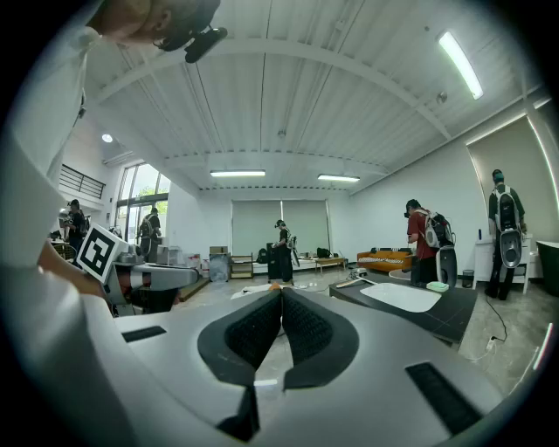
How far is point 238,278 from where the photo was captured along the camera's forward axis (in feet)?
12.26

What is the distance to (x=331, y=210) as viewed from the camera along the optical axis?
488.0 centimetres

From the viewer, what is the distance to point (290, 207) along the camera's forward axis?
478.8cm

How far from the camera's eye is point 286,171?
3458 millimetres

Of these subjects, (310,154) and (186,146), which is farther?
(310,154)

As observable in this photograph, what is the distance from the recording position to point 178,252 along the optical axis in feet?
10.68

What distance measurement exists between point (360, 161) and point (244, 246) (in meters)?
4.26

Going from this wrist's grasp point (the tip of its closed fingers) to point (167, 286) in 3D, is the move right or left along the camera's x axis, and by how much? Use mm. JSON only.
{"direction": "left", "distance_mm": 168}

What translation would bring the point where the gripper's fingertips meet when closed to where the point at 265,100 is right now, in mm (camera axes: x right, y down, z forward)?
(-226, -1682, 1270)

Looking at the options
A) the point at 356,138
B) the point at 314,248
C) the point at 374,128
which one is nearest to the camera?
the point at 374,128

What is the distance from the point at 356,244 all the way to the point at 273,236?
10.470 feet

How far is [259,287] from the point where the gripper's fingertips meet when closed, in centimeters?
211.8

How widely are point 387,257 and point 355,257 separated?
1742 mm

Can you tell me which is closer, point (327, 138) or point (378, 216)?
point (327, 138)

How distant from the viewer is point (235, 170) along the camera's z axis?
258.7 centimetres

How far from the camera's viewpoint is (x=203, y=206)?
4.12 m

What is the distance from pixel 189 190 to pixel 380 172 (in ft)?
18.25

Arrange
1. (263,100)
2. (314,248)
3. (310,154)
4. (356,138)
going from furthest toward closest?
(314,248)
(310,154)
(356,138)
(263,100)

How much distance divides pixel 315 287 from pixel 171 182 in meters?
5.85

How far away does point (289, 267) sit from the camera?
3.25 m

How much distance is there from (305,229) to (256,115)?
12.632 ft

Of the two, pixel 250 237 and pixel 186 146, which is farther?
pixel 250 237

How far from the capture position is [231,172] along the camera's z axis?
2583 millimetres

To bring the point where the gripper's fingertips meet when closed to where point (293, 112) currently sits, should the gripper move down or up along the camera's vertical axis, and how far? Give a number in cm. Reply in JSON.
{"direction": "up", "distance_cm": 167.2}

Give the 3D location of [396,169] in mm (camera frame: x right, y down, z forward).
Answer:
(3016, -1422, 2730)

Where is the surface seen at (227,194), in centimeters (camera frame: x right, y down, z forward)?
(-193.9, -100.4, 432.2)

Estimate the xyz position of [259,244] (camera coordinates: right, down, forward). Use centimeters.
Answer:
(-80.8, 74.5, 443.9)
